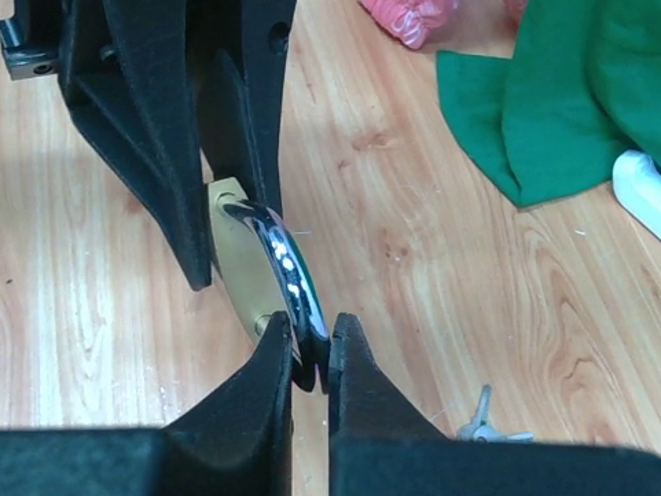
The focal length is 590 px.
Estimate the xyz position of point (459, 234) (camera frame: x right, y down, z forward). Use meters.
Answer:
(0.085, -0.009, 0.385)

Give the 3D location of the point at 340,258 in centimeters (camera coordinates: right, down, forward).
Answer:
(0.6, 0.7, 36.9)

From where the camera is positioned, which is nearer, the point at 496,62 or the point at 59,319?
the point at 59,319

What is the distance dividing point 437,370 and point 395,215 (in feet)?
0.346

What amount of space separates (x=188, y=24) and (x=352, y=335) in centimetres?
10.5

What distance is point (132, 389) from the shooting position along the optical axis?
0.322m

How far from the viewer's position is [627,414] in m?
0.337

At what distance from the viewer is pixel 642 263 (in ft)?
1.268

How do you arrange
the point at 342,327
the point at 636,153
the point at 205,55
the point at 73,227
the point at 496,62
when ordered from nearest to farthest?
the point at 342,327
the point at 205,55
the point at 73,227
the point at 636,153
the point at 496,62

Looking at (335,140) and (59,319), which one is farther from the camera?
(335,140)

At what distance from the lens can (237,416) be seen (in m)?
0.083

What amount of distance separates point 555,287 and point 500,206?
0.214ft

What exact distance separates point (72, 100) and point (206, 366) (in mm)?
182

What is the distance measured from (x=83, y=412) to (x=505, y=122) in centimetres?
31.9

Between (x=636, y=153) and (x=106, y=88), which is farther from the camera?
(x=636, y=153)

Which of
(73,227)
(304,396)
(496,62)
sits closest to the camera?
(304,396)

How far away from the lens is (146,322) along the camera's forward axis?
0.340 metres

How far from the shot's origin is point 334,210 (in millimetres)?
385

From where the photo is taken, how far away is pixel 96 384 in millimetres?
322

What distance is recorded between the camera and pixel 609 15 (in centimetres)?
36.5

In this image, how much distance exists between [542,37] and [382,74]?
0.117 m

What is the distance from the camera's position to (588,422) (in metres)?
0.333

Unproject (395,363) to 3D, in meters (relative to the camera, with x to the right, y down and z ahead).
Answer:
(0.038, 0.067, 0.341)
